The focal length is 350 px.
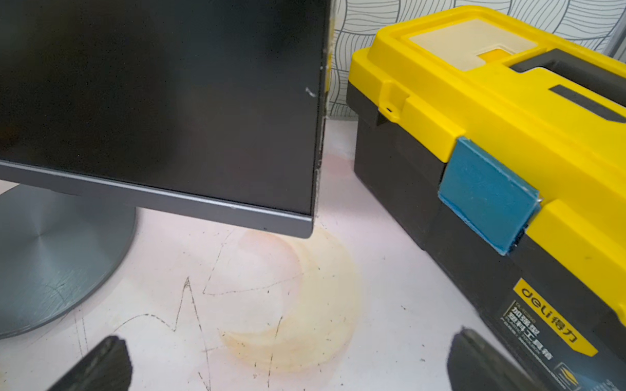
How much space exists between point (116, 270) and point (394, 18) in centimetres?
43.9

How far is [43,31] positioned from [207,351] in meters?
0.266

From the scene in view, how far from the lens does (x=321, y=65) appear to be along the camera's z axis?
0.121 meters

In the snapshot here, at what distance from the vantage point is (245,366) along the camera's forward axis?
30.7 centimetres

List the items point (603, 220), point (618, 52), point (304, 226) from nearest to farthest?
point (304, 226), point (603, 220), point (618, 52)

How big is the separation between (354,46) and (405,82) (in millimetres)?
204

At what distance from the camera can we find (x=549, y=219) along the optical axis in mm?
222

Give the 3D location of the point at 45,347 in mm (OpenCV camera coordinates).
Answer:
(-241, 126, 306)

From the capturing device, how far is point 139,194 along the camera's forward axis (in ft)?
0.614

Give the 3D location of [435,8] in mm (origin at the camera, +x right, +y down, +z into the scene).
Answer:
(155, -225, 435)

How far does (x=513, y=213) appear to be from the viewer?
0.794ft

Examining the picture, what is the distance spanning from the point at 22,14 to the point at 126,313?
0.278m

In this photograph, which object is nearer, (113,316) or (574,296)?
(574,296)

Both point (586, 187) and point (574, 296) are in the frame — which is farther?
point (574, 296)

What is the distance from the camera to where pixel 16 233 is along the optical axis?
37.2 centimetres

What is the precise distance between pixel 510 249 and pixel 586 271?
1.87 inches

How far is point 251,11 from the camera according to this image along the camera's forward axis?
111 millimetres

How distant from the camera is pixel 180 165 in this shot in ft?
0.552

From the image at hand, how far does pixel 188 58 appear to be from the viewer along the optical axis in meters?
0.127

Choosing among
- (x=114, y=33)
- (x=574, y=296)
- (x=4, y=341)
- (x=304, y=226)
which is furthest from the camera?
(x=4, y=341)

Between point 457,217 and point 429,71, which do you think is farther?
point 457,217

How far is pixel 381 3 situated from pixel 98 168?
0.392 metres

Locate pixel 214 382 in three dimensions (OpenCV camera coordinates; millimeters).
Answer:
(-83, 143, 298)
